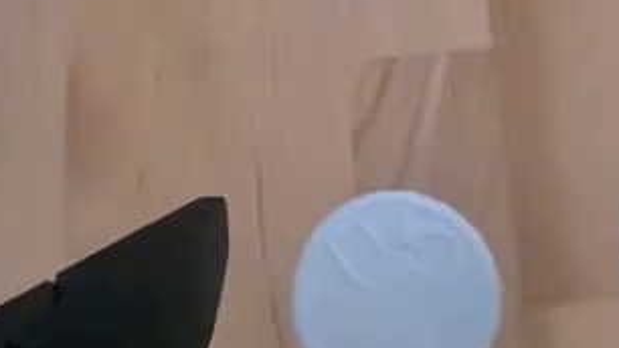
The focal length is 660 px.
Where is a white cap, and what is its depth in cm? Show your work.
Location: (397, 300)
Opposite edges: (294, 300), (500, 300)
Apparent size = 500 − 294 = 206 px
True size ≈ 3.6 cm
Depth = focal length × true size ÷ apparent size = 660 × 3.6 ÷ 206 = 11.5 cm
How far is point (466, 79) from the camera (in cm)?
20.5
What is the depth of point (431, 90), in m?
0.205
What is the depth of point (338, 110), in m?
0.206
